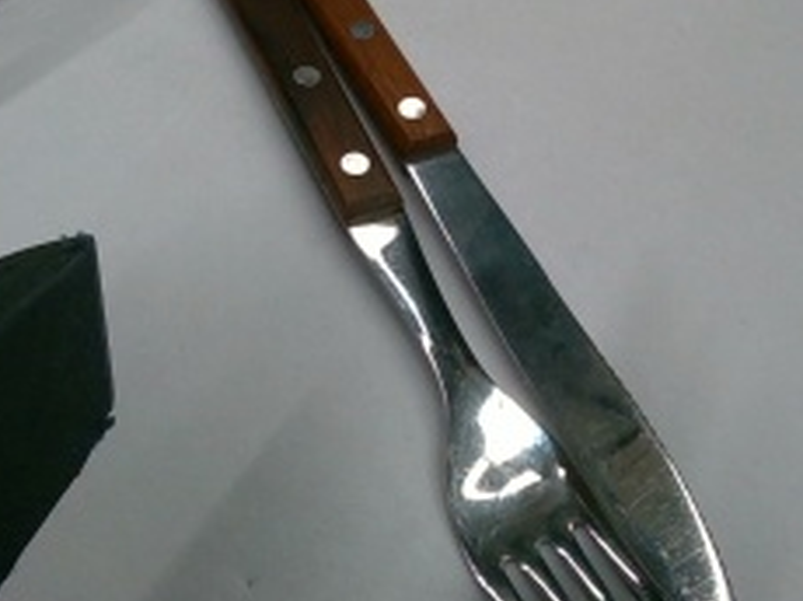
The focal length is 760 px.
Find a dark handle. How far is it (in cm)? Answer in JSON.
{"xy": [308, 92], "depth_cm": 16.2}
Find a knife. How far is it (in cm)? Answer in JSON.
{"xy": [591, 414], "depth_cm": 12.8}
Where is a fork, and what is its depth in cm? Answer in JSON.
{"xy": [553, 574], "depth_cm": 11.5}
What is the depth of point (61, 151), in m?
0.16
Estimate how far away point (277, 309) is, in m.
0.14
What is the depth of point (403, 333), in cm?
14.0
